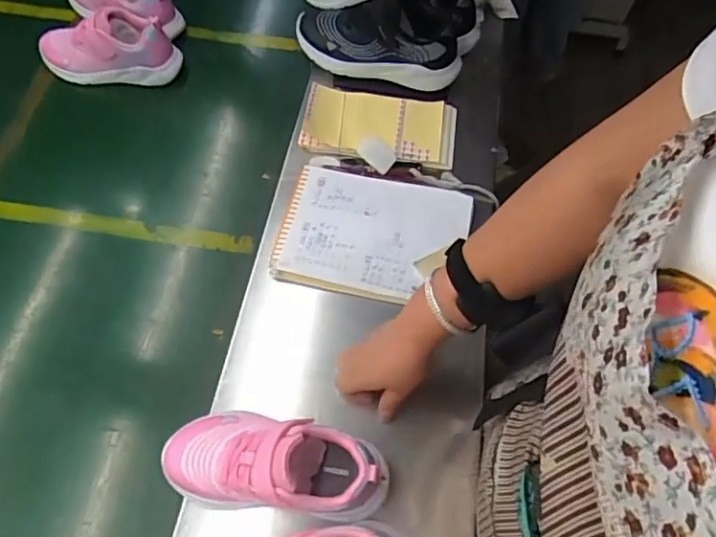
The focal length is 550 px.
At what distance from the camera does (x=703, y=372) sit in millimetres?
188

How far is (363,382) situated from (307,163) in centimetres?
30.0

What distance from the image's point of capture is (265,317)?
60.0 centimetres

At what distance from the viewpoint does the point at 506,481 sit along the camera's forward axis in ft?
1.24

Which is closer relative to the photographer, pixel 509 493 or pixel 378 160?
pixel 509 493

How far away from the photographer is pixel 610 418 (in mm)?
201

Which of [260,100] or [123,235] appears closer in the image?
[123,235]

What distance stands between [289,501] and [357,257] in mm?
267

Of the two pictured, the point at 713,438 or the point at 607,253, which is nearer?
the point at 713,438

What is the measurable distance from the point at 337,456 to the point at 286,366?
11.1 cm

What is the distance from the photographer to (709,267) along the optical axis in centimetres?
19.7

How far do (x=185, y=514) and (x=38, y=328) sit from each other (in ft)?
0.86

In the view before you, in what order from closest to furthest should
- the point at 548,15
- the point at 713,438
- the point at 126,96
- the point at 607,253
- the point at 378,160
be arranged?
the point at 713,438
the point at 607,253
the point at 378,160
the point at 126,96
the point at 548,15

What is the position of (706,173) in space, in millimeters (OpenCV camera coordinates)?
(135, -37, 210)

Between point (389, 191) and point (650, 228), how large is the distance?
18.25 inches

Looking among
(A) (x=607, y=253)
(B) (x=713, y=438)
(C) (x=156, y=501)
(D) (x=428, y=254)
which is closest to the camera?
(B) (x=713, y=438)

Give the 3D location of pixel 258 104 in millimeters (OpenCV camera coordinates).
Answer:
(-146, -241, 804)

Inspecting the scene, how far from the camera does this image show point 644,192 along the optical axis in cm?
23.5

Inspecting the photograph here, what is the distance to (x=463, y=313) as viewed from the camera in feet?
1.46

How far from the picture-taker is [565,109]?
1.68m

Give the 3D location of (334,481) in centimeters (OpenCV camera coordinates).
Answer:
(-2.1, 18.7, 50.6)

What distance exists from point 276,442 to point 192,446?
8.6 centimetres

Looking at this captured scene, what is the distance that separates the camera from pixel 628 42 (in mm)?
1694
